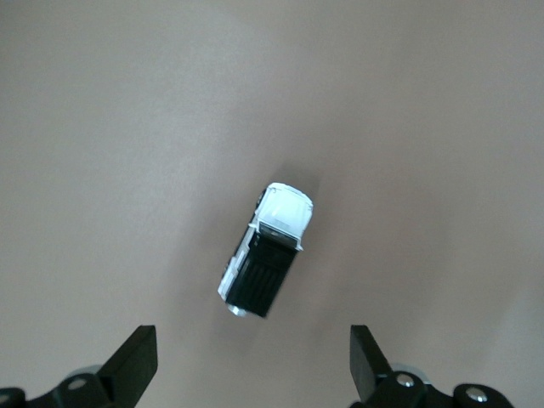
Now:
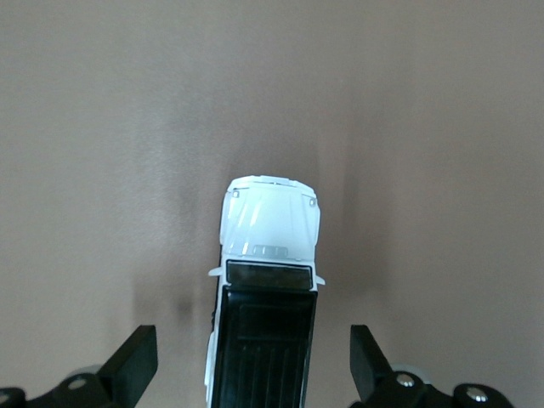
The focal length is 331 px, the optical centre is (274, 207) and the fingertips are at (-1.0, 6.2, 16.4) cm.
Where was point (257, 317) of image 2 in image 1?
[267, 252]
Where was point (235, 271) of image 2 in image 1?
[262, 228]
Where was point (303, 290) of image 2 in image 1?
[291, 247]
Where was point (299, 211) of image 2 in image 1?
[301, 210]
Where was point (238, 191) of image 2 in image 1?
[275, 190]
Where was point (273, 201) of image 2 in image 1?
[290, 201]
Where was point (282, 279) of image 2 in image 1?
[283, 239]
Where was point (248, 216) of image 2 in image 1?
[276, 204]
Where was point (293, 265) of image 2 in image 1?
[290, 235]
